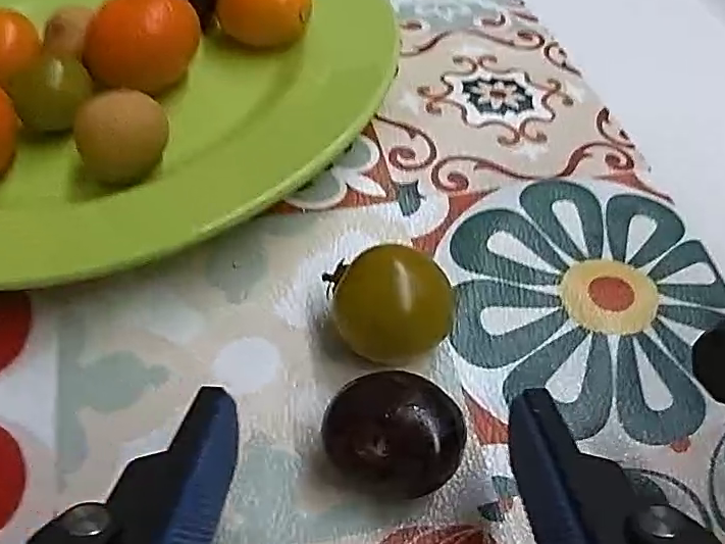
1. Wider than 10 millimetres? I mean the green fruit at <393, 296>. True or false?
true
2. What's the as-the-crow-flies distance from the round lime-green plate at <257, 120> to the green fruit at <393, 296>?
79 millimetres
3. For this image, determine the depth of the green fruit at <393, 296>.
137 millimetres
